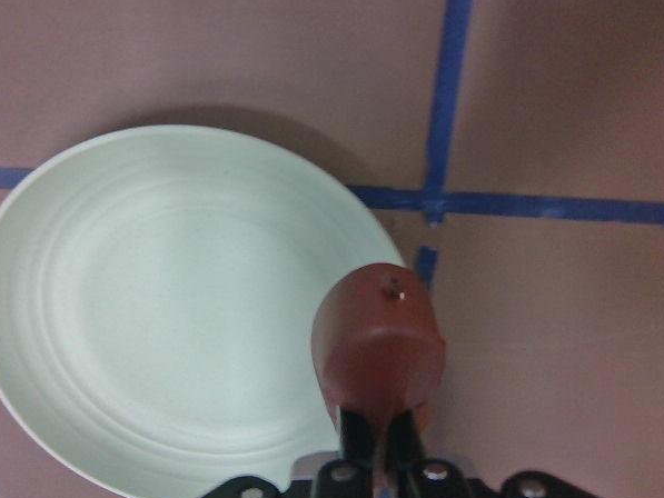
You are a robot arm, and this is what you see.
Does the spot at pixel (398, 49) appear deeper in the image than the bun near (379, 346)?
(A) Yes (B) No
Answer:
A
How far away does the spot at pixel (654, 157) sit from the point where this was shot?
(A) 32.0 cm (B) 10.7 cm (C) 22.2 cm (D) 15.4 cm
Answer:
C
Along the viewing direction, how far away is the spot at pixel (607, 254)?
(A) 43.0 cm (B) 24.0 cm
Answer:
B
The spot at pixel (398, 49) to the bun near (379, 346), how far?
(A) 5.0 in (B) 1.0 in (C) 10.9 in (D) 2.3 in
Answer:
A
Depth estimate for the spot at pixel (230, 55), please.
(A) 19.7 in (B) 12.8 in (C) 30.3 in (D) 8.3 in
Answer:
D
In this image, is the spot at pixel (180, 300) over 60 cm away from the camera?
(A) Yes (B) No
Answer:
B
